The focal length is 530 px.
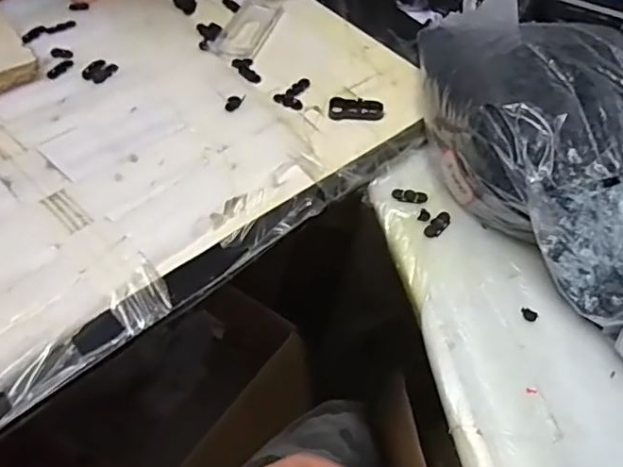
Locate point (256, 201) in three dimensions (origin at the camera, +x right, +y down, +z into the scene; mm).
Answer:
(-43, -26, 436)

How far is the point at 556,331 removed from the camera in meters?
0.37

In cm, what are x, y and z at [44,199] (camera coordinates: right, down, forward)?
(-20.5, -2.6, 43.6)

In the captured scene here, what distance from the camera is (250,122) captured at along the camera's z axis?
1.620 ft

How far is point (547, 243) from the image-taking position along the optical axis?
0.37 m

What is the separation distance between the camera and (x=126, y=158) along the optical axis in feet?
1.52

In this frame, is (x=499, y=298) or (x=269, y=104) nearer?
(x=499, y=298)

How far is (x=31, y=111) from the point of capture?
509 mm

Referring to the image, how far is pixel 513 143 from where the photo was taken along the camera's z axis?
364 mm

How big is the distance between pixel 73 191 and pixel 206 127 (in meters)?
0.12

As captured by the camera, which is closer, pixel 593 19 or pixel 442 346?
pixel 442 346

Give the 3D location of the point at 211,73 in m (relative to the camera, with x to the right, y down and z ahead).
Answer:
(-0.096, -0.157, 0.539)

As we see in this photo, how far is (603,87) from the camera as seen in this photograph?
0.38 m

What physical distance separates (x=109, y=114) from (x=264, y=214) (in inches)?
7.24

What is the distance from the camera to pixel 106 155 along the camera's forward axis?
1.535 feet

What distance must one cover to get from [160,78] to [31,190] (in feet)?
0.54

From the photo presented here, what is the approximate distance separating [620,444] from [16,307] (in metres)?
0.41

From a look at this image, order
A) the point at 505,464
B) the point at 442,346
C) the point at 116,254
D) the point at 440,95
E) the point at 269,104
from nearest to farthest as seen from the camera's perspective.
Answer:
the point at 505,464 → the point at 442,346 → the point at 116,254 → the point at 440,95 → the point at 269,104

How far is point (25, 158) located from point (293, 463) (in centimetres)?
34.1

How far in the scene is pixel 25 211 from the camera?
43.0 cm

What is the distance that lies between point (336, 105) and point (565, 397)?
32.1 centimetres

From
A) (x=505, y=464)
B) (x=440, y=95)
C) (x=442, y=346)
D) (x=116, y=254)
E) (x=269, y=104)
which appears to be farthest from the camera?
(x=269, y=104)

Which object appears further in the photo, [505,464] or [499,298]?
[499,298]
